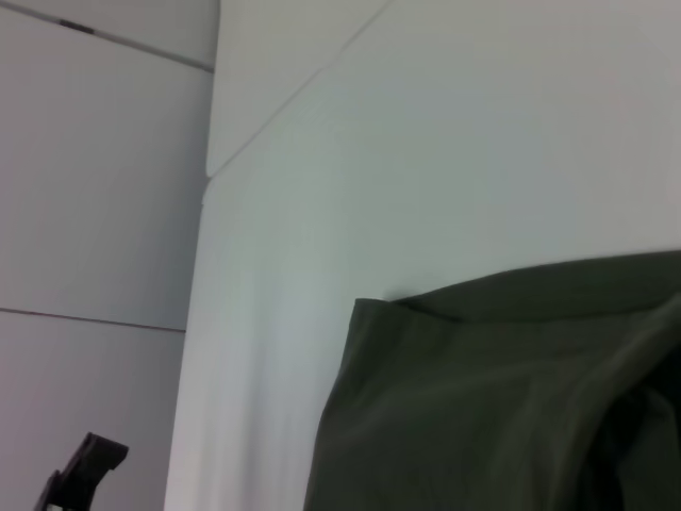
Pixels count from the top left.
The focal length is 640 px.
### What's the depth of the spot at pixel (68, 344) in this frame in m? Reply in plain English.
The spot at pixel (68, 344) sits about 0.937 metres away.

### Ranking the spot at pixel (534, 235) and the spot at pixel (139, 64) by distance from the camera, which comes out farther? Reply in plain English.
The spot at pixel (139, 64) is further away.

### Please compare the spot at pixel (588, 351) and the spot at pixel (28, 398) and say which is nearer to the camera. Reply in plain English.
The spot at pixel (588, 351) is nearer.

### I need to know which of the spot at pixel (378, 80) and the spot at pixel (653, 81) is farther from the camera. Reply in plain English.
The more distant is the spot at pixel (378, 80).

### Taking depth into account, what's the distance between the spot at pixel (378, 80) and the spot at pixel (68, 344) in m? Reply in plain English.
I get 0.662 metres.

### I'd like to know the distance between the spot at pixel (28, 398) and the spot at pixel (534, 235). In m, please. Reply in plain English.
Approximately 0.841 metres.

